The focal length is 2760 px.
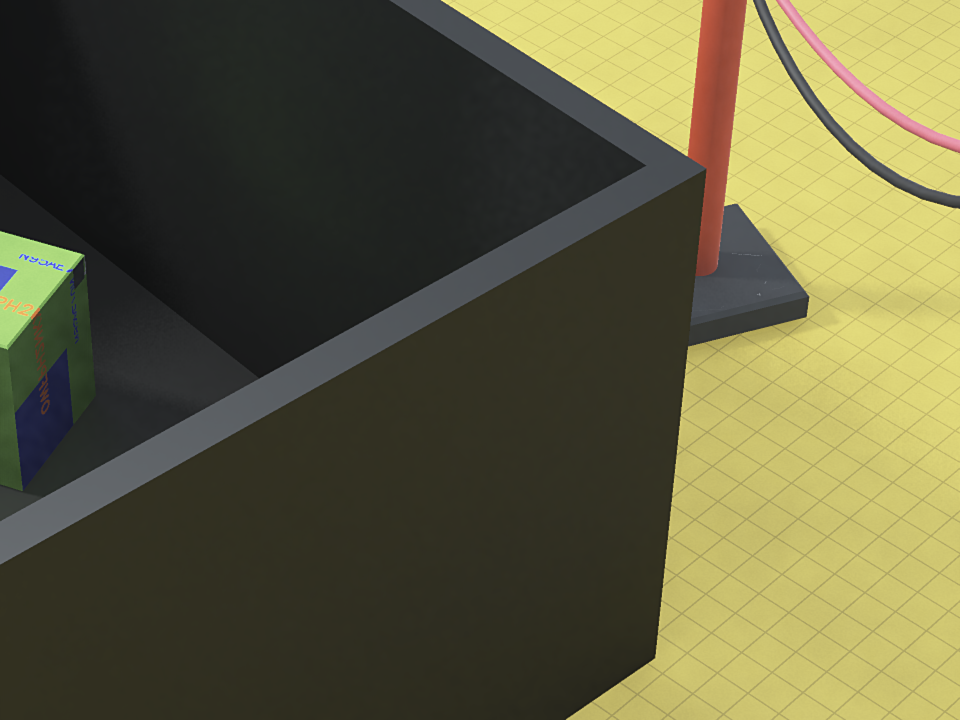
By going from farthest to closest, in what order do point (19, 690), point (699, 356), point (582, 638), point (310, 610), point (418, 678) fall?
point (699, 356), point (582, 638), point (418, 678), point (310, 610), point (19, 690)

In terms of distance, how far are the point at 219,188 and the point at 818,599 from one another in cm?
27.6

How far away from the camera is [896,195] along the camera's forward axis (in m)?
1.212

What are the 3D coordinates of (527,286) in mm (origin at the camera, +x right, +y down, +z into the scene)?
(14, -22, 818)

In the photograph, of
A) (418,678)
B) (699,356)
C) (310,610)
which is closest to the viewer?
(310,610)

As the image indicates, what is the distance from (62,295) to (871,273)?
1.147 feet

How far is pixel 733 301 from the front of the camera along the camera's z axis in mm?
1129

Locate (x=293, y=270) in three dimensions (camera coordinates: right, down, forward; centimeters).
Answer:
(-7.1, -3.4, 104.5)

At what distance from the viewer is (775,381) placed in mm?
1115

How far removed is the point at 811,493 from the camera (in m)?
1.066

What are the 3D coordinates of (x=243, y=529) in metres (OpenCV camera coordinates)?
(-0.067, 0.048, 0.781)

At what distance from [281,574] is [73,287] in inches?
10.65

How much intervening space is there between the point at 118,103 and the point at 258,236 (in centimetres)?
8.8

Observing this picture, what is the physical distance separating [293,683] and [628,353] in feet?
0.490

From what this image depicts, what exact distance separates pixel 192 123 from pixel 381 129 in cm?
12.3

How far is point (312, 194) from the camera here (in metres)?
1.011

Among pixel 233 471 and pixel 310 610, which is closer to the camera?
pixel 233 471

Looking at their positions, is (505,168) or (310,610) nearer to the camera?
(310,610)

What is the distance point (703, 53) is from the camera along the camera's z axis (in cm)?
107.3

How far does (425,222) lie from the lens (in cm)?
96.2

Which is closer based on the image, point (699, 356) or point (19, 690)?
point (19, 690)

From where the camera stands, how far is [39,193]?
46.39 inches

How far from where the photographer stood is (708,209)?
1.119m
